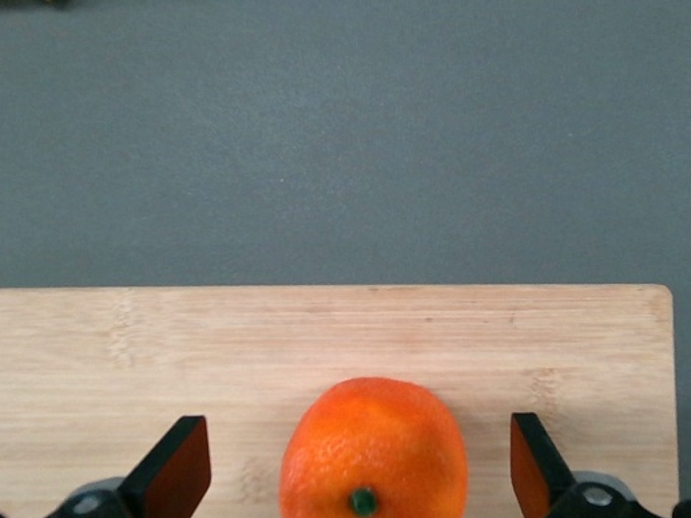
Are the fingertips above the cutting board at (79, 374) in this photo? nope
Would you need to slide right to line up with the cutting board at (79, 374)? nope
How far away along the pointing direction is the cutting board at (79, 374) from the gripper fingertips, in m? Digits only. 0.061
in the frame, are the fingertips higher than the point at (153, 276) nope
